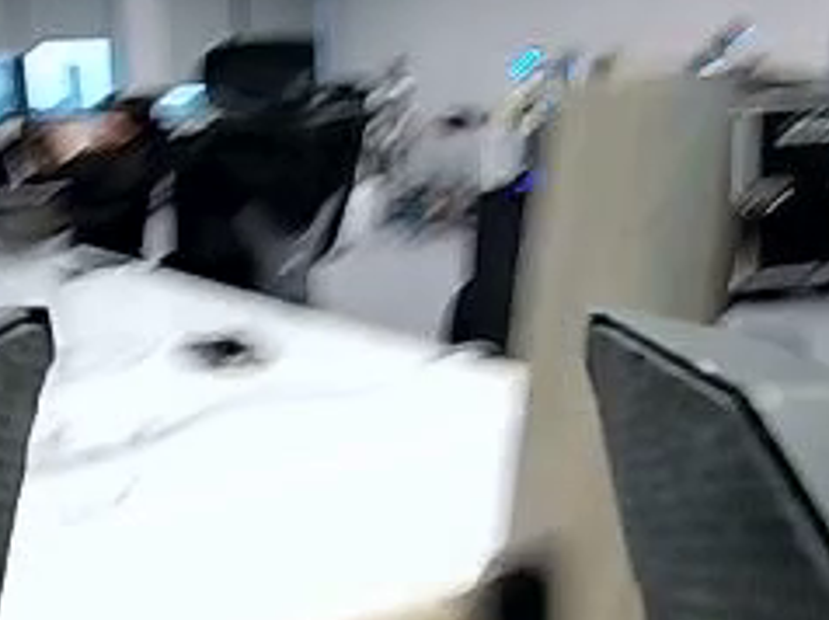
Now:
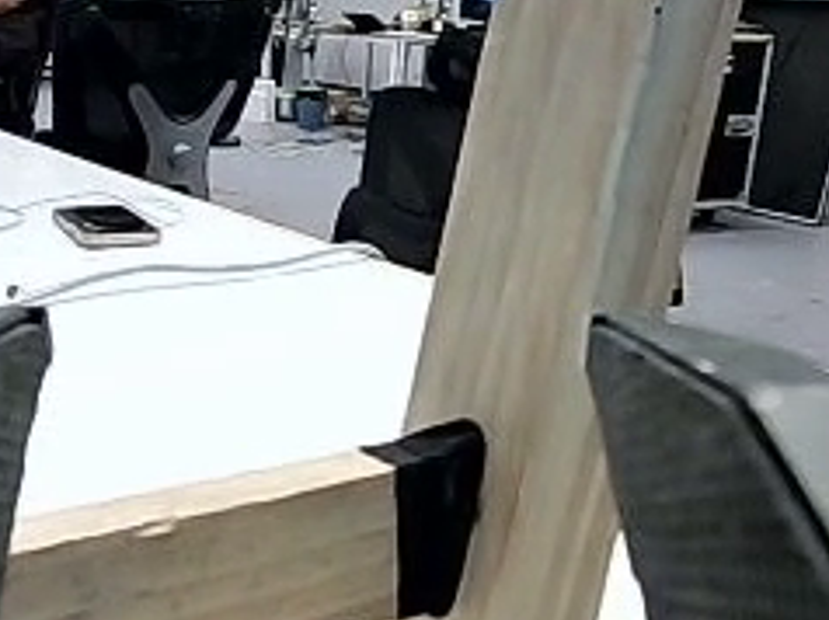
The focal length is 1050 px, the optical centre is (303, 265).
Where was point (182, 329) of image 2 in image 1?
[303, 453]
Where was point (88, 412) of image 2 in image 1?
[221, 542]
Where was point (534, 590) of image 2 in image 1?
out of view
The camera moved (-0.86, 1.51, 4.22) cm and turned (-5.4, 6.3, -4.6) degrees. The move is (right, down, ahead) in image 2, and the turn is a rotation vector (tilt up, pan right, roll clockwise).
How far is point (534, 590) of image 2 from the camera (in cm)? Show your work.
Same point in image 1: out of view, so can't triangulate
Estimated depth: about 15.1 cm
